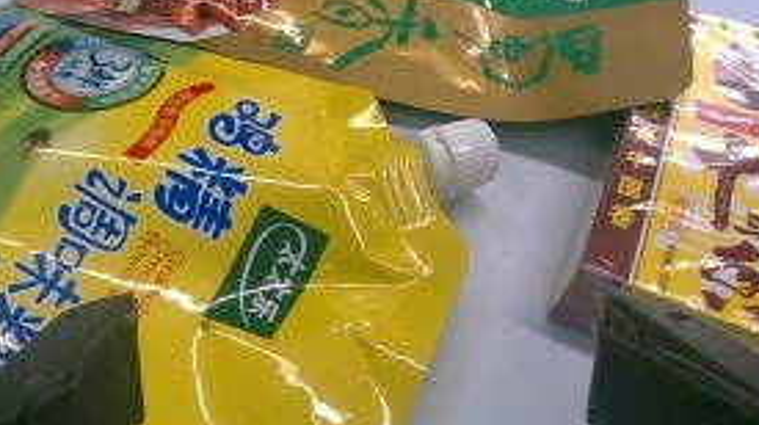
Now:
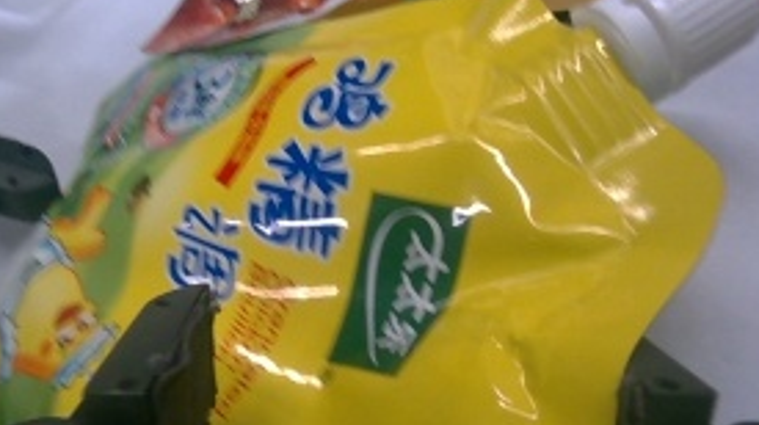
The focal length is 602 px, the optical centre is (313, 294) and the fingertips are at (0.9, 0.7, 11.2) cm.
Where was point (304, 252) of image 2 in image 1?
[198, 232]
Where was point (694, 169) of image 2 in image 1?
[455, 247]
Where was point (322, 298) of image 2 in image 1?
[205, 269]
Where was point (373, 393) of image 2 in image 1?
[244, 345]
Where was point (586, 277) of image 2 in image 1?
[392, 295]
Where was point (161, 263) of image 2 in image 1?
[53, 209]
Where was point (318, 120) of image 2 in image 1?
[223, 138]
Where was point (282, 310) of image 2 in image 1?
[168, 271]
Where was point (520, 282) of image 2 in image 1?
[351, 288]
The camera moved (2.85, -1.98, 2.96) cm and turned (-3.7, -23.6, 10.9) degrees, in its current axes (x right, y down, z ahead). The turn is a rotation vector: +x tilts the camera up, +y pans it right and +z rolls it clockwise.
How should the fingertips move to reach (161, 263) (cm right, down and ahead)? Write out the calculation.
In image 1: (53, 209)
Lens distortion: small
With the camera's turn undone = (53, 209) rotated by (3.7, 23.6, -10.9) degrees = (299, 202)
Parallax in x = 299 - 161 = 138 px
Pixels from centre = 299 - 313 = -14 px
Depth = (focal length · move right - pixels from centre · move ahead) / parallax = (602 · 2.85 - (-14) · 2.96) / 138 = (1715.7 - (-41.44)) / 138 = 1757.14 / 138 = 12.7 cm
Right of the camera = (x - centre x) · depth / focal length = (161 - 313) · 12.7 / 602 = -3.2 cm
Down from the camera = (y - centre y) · depth / focal length = (263 - 294) · 12.7 / 602 = -0.7 cm
Offset = (right, down, depth) - fingertips = (-3.2, -0.7, 12.7) - (0.9, 0.7, 11.2) = (-4.1, -1.4, 1.5) cm
Between the fingers? no
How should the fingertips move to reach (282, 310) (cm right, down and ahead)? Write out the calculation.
In image 1: (168, 271)
Lens distortion: small
With the camera's turn undone = (168, 271) rotated by (3.7, 23.6, -10.9) degrees = (413, 236)
Parallax in x = 413 - 282 = 131 px
Pixels from centre = 413 - 313 = 100 px
Depth = (focal length · move right - pixels from centre · move ahead) / parallax = (602 · 2.85 - 100 · 2.96) / 131 = (1715.7 - 296) / 131 = 1419.7 / 131 = 10.8 cm
Right of the camera = (x - centre x) · depth / focal length = (282 - 313) · 10.8 / 602 = -0.6 cm
Down from the camera = (y - centre y) · depth / focal length = (310 - 294) · 10.8 / 602 = 0.3 cm
Offset = (right, down, depth) - fingertips = (-0.6, 0.3, 10.8) - (0.9, 0.7, 11.2) = (-1.5, -0.4, -0.4) cm
Between the fingers? yes
